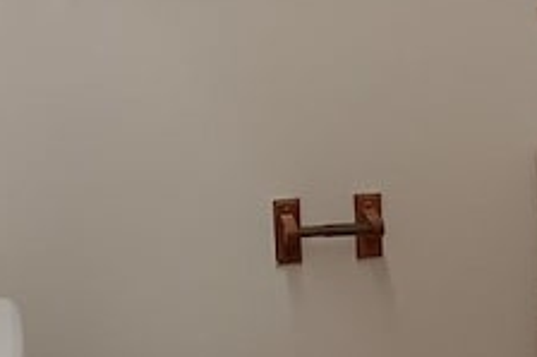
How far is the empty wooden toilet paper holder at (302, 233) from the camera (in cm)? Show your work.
Endpoints: (273, 234), (385, 225)
Physical size ≈ 21.4 cm
Apparent size = √((385 − 273)² + (234 − 225)²) = 112 px
Focal length ≈ 1610 px
Depth = focal length × physical size / apparent size = 1610 × 21.4 / 112 = 307.6 cm
